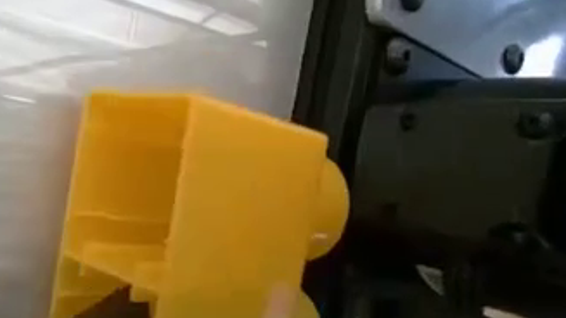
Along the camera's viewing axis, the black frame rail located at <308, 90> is 15.1 cm out.
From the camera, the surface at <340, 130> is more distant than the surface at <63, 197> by 3.5 cm.
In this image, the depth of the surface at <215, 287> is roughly 9.7 cm.
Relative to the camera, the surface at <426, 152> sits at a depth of 12.2 cm.
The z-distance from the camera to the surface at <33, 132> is 10.6 cm.
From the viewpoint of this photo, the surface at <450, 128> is 11.8 cm away.
